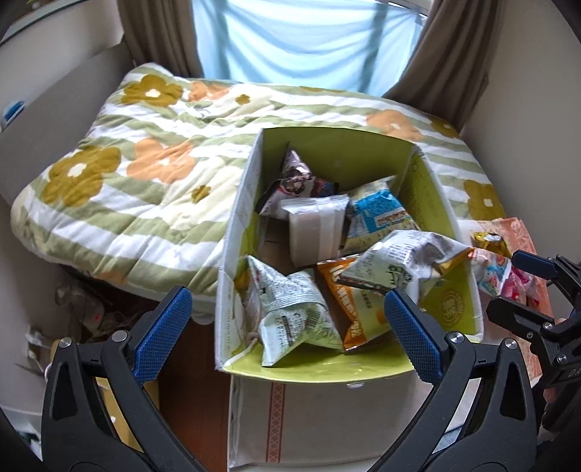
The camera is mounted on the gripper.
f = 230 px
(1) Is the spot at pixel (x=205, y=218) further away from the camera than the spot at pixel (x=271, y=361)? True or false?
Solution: True.
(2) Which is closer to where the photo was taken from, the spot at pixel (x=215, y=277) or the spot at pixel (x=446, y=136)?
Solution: The spot at pixel (x=215, y=277).
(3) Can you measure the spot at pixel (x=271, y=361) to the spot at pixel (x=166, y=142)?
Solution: 82.5 cm.
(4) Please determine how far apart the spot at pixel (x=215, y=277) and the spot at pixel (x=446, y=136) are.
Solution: 125.2 cm.
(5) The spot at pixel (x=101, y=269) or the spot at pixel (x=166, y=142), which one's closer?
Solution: The spot at pixel (x=101, y=269).
